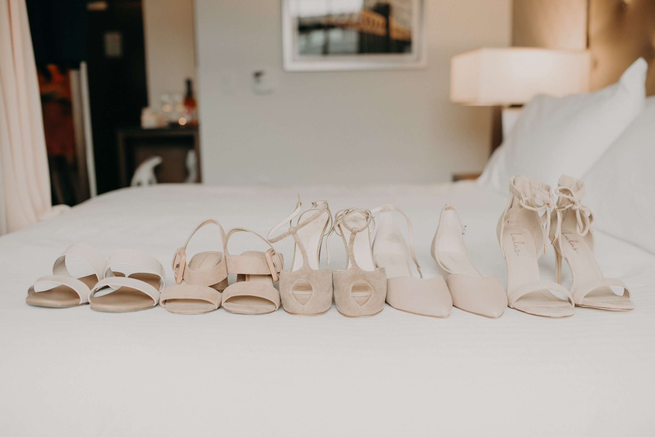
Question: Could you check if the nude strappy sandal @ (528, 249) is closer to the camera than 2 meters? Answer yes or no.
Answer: yes

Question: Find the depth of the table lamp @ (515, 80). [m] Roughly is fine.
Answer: about 2.1 meters

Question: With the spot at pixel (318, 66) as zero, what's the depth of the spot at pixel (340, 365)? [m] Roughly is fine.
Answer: about -2.1 meters

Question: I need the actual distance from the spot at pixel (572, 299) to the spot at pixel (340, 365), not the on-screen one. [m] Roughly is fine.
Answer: about 0.3 meters

